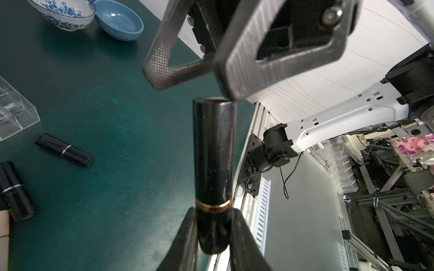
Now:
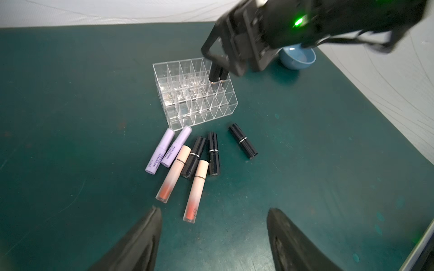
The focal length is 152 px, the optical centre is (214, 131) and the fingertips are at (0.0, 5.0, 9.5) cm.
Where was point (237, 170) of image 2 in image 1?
[71, 189]
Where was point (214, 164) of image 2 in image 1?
[20, 206]
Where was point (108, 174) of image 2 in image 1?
out of view
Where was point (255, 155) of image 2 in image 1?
[89, 160]
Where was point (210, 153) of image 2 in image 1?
[5, 195]
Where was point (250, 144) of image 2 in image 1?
[79, 151]
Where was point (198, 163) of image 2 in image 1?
out of view
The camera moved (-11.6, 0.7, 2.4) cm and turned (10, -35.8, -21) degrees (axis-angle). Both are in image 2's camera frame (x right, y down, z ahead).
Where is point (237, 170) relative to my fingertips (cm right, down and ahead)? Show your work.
In image 1: (71, 189)
Lens distortion: small
With the camera's turn undone = (71, 189) rotated by (-10, 35.8, 21) degrees = (178, 171)
Parallax in x = 178 - 237 = -59 px
Pixels from centre = 178 - 214 = -36 px
Depth = (focal length · move right - pixels from centre · move ahead) / parallax = (152 · (-11.6) - (-36) · 2.4) / (-59) = (-1763.2 - (-86.4)) / (-59) = -1676.8 / (-59) = 28.4 cm
Right of the camera ≈ 4.3 cm
Down from the camera ≈ 6.9 cm
Offset = (right, down, depth) - fingertips = (4.3, 6.9, 28.4) - (0.0, 5.0, 9.5) = (4.3, 1.9, 18.9) cm
Is that point where the fingertips would close? no
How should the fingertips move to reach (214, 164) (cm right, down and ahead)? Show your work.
In image 1: (20, 206)
Lens distortion: small
With the camera's turn undone = (20, 206) rotated by (-10, 35.8, 21) degrees = (154, 167)
Parallax in x = 154 - 214 = -60 px
Pixels from centre = 154 - 214 = -60 px
Depth = (focal length · move right - pixels from centre · move ahead) / parallax = (152 · (-11.6) - (-60) · 2.4) / (-60) = (-1763.2 - (-144)) / (-60) = -1619.2 / (-60) = 27.0 cm
Right of the camera ≈ 0.1 cm
Down from the camera ≈ 5.6 cm
Offset = (right, down, depth) - fingertips = (0.1, 5.6, 27.0) - (0.0, 5.0, 9.5) = (0.1, 0.6, 17.5) cm
Is that point where the fingertips would close? no
